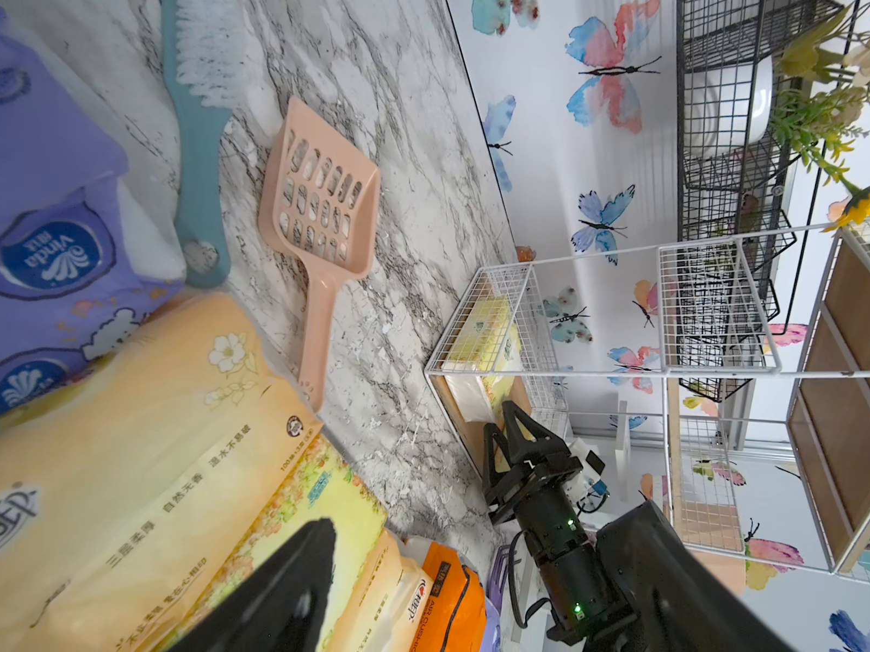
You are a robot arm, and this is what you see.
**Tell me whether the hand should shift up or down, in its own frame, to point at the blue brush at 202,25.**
It's up.

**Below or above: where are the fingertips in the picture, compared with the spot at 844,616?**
In the picture, the fingertips are above the spot at 844,616.

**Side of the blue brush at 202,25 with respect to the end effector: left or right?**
For the blue brush at 202,25, it's left.

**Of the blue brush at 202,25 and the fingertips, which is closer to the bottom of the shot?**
The fingertips are closer to the bottom edge than the blue brush at 202,25.

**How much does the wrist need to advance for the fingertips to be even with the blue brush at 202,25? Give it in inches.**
I'd say 7.5 in.

